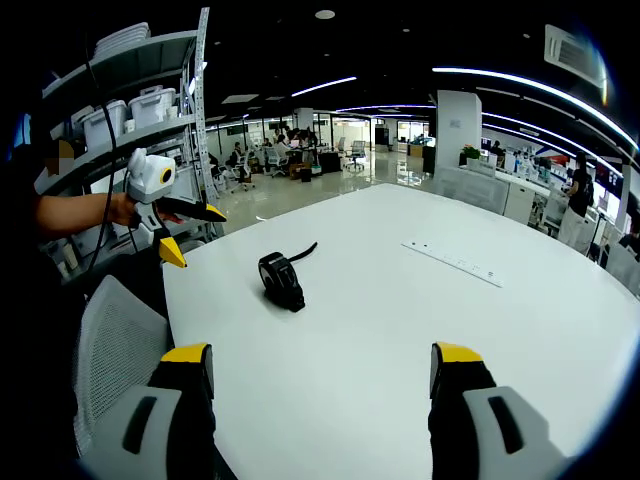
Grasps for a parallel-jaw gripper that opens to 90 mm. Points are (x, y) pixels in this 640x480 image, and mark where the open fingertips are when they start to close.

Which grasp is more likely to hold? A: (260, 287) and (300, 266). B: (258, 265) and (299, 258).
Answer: A

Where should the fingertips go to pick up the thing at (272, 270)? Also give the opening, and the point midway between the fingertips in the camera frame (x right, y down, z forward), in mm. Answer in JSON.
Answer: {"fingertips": [[254, 277], [302, 269]], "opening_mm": 89, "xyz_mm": [-82, 48, 376]}

